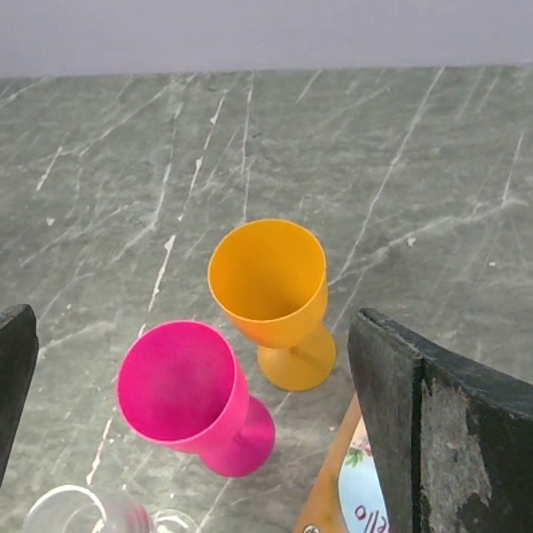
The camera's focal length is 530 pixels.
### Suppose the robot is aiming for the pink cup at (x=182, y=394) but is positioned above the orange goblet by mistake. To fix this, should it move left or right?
left

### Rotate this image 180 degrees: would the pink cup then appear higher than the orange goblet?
yes

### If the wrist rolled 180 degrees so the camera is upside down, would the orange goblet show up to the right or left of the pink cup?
left

